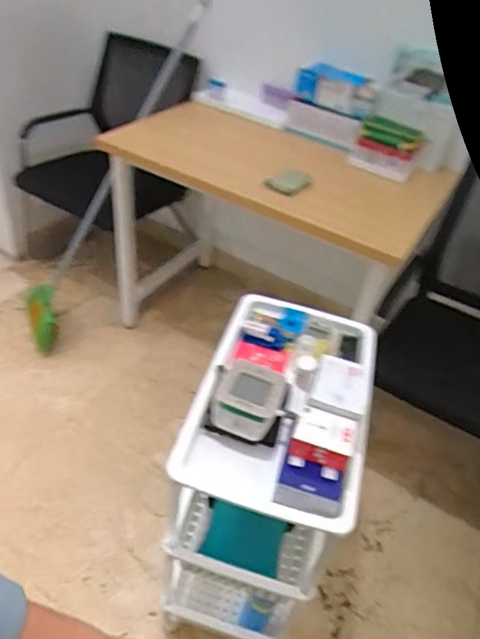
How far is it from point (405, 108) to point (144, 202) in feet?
2.710

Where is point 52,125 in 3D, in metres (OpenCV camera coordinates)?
(-0.700, -0.724, 1.869)

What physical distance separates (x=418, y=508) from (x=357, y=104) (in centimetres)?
112.9

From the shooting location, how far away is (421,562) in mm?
1293

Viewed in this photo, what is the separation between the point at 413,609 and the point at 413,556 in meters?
0.130

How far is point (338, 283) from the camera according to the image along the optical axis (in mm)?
2156

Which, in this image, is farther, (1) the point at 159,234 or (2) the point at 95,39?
(1) the point at 159,234

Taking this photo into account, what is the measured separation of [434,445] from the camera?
5.061ft

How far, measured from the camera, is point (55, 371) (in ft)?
5.324

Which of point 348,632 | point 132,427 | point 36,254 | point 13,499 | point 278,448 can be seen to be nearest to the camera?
point 278,448

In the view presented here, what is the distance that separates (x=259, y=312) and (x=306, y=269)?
3.783 ft

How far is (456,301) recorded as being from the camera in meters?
1.483

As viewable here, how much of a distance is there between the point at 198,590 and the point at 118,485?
0.357 m

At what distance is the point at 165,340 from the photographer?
183.1cm

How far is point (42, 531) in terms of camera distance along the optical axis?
50.17 inches

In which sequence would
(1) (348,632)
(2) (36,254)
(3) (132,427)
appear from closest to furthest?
(1) (348,632), (3) (132,427), (2) (36,254)

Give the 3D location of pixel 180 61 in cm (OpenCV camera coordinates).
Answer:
(-17.4, -74.9, 145.5)

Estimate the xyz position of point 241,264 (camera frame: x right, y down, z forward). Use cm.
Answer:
(0.7, -22.7, 205.5)

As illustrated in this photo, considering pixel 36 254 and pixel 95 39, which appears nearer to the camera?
pixel 95 39

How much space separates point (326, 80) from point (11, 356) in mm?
1291

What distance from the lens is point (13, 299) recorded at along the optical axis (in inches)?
69.96

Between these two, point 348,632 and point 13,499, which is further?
point 13,499

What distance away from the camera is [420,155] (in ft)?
4.633
